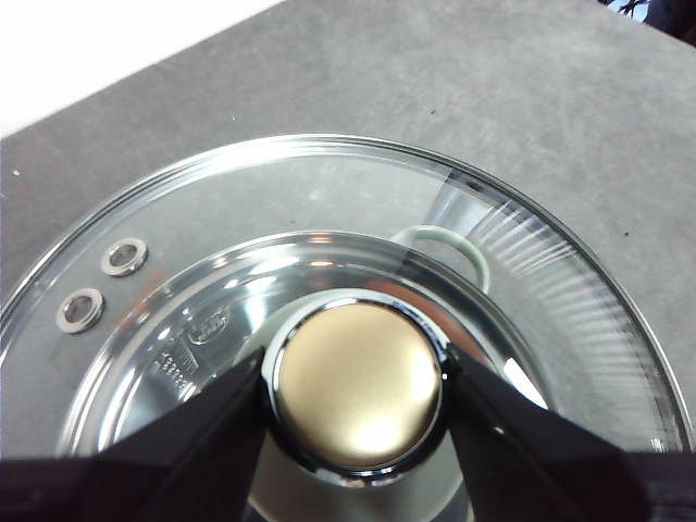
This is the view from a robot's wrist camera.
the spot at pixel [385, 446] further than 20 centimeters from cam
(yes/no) No.
